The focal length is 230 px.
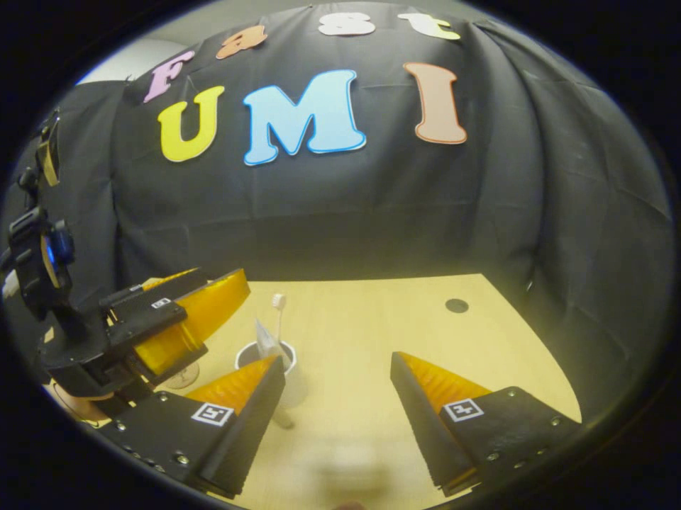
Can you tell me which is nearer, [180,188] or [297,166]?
[297,166]

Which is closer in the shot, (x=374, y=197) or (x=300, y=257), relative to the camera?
(x=374, y=197)

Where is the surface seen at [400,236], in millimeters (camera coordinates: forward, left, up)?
(576, -156, 54)

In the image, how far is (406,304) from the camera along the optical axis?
461mm

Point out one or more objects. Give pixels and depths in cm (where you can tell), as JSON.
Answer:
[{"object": "toothbrush", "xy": [279, 306]}, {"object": "cup", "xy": [291, 356], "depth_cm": 24.1}]

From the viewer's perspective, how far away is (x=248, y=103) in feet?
1.588

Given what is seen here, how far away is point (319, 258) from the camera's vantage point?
2.067 ft

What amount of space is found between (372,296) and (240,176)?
1.705ft

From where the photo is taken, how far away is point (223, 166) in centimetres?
57.1

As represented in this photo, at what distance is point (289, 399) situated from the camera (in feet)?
0.765

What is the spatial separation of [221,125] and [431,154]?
613mm

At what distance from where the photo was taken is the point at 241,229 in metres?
0.633

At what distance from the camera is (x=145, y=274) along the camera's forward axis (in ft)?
2.466

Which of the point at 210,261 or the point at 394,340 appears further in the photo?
the point at 210,261

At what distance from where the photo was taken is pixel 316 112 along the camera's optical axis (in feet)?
1.544

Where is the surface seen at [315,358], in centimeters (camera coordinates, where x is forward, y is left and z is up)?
(33.6, 4.1, -19.2)

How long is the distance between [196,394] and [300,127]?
619mm

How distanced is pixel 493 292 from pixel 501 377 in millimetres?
275
